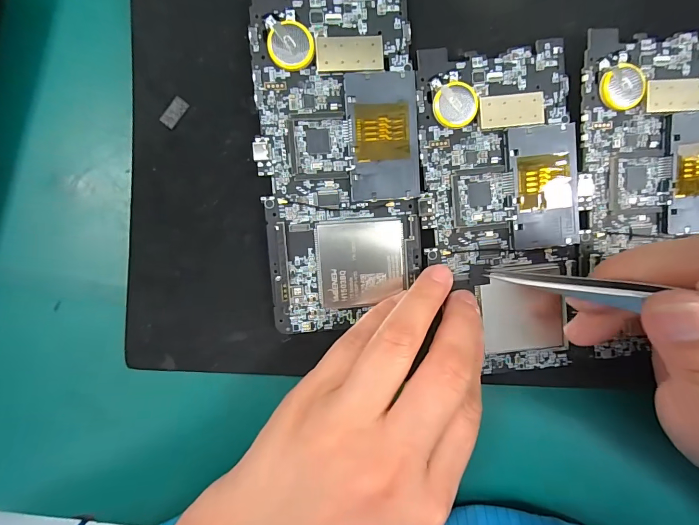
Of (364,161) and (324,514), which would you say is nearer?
(324,514)

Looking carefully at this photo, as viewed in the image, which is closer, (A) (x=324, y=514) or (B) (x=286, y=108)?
(A) (x=324, y=514)

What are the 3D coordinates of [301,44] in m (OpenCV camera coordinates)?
(-0.021, -0.097, 0.163)

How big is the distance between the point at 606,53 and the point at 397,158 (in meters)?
0.108

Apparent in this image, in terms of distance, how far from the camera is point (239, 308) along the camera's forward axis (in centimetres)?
18.7

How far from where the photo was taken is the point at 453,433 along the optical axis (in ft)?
0.464

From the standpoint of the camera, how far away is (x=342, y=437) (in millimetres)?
133

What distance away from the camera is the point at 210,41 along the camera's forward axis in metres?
0.172

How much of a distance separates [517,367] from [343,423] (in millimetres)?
100

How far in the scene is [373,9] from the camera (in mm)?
163

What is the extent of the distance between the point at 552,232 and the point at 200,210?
17.0 centimetres

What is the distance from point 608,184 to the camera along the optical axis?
17.2 cm

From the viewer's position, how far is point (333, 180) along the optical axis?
0.571 feet

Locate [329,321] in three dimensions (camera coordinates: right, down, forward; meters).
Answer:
(-0.009, 0.028, 0.183)

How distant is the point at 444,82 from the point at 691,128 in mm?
123

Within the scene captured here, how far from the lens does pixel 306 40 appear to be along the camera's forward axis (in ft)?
0.534

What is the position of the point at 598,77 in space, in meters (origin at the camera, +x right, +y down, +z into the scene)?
(0.116, -0.086, 0.164)

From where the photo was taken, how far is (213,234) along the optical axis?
0.602 ft

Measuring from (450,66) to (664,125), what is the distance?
107 millimetres

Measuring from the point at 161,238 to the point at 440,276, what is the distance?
13.4 cm
